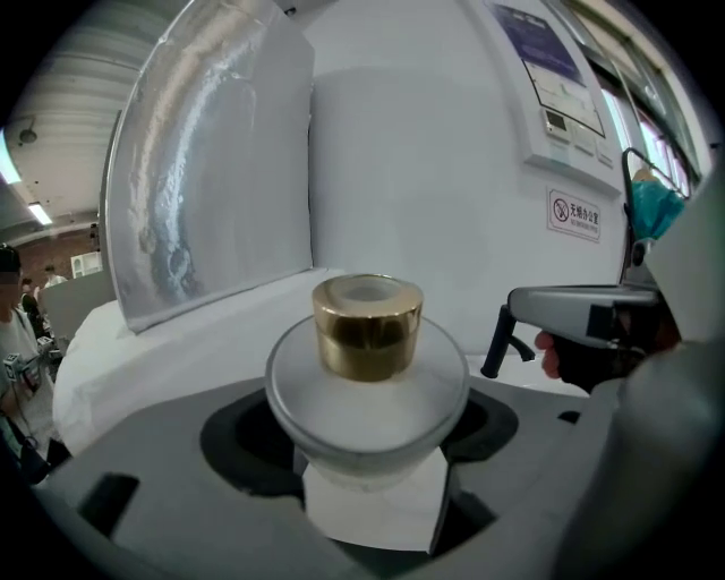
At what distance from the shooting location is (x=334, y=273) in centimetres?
38.6

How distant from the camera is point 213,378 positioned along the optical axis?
0.130 meters

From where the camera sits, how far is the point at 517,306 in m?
0.109

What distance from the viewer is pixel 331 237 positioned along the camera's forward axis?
1.440ft

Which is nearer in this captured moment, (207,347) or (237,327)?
(207,347)

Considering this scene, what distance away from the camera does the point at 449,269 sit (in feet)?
1.308

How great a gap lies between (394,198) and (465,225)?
18.4 centimetres

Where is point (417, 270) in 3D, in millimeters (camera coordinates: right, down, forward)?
(136, -48, 415)

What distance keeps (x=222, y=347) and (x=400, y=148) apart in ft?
1.696

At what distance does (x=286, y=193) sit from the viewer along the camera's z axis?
285mm

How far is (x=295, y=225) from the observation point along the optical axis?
32.3 centimetres

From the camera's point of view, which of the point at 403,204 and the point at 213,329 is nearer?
the point at 213,329

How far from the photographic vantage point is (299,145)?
0.293 meters

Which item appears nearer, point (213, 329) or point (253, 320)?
point (213, 329)

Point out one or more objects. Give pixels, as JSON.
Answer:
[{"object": "bottle", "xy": [368, 390]}, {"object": "gold cap", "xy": [366, 327]}]

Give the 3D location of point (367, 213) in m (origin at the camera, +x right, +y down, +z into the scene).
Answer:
(0.012, -0.190, 0.407)

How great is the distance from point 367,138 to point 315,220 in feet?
0.847

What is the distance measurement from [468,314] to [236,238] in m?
0.525
